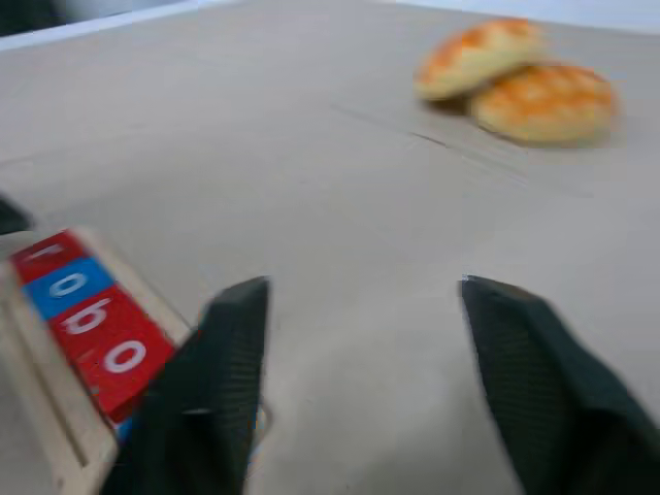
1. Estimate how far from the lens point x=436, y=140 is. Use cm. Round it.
Estimated at 28cm.
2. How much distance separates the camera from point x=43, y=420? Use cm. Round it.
Point x=43, y=420 sits about 15cm away.
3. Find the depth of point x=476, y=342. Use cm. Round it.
Looks like 9cm.
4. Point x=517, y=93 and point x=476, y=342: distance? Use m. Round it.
That's roughly 0.25m.
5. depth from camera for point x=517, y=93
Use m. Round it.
Around 0.28m.
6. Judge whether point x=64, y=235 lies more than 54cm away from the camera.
No
